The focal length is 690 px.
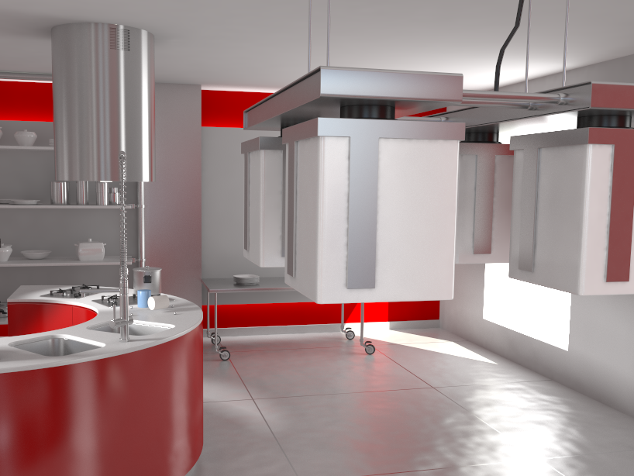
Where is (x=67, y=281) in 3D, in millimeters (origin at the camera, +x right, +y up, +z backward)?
(-2423, -418, -6609)

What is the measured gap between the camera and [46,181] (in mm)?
6488

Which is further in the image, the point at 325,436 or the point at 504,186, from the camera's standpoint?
the point at 325,436

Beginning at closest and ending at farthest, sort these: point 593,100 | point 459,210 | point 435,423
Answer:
point 593,100, point 459,210, point 435,423

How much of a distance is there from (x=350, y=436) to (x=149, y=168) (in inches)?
86.3

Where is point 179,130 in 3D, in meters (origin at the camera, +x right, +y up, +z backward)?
(-1.35, 1.05, -6.71)

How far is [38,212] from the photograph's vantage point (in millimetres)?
6489

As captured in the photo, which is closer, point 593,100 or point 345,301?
point 345,301

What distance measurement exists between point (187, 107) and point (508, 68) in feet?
9.89

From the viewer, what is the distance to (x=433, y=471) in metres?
3.97

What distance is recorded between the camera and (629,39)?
4.53m

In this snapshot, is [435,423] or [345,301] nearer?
[345,301]

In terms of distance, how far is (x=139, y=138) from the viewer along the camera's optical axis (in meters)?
4.34

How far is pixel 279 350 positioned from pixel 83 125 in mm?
3324

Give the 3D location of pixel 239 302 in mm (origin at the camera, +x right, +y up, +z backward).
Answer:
(-799, -670, -7084)

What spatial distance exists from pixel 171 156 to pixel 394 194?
6469mm

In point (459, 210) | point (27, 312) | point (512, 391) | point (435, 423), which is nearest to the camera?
point (459, 210)

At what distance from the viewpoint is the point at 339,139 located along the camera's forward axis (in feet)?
1.48

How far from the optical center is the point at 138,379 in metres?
3.22

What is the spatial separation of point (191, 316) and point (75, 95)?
1.54 meters

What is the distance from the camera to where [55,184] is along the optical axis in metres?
6.09

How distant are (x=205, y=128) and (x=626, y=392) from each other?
174 inches

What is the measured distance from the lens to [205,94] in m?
7.12
